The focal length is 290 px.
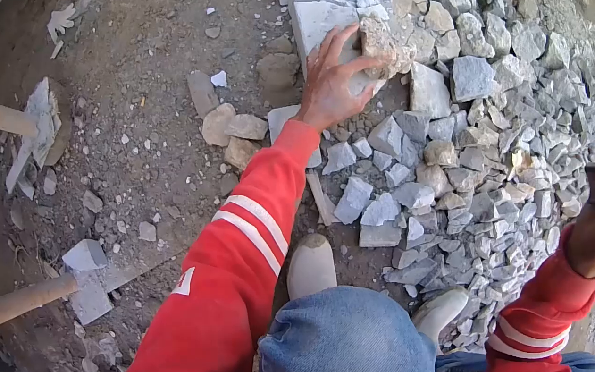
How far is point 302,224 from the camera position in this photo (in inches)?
26.67

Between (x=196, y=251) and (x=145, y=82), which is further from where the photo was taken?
(x=145, y=82)

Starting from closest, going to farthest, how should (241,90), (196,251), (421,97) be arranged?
(196,251)
(421,97)
(241,90)

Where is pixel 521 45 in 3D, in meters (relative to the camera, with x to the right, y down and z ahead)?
(0.609, -0.385, 0.550)

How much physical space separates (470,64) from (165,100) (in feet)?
2.50

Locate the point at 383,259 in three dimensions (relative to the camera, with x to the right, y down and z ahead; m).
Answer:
(0.194, 0.174, 0.636)

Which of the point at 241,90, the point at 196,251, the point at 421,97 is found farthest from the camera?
the point at 241,90

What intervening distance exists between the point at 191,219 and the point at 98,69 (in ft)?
1.79

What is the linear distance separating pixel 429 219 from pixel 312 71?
0.41 m

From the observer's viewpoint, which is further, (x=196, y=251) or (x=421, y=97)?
(x=421, y=97)

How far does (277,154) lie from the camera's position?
1.341ft

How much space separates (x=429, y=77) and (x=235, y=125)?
458mm

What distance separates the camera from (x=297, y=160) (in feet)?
1.37

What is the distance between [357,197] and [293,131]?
0.835ft

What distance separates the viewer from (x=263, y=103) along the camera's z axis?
0.66 meters

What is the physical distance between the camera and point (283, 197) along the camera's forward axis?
1.335 feet

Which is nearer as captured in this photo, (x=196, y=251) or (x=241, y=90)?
(x=196, y=251)

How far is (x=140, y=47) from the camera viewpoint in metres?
0.66

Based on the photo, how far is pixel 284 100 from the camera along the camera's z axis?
25.54 inches

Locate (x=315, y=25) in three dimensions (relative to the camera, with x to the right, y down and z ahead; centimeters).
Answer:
(2.7, -33.0, 53.3)

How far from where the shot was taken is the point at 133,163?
26.99 inches

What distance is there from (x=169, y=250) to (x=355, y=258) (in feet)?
1.54

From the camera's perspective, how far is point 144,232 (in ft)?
2.17
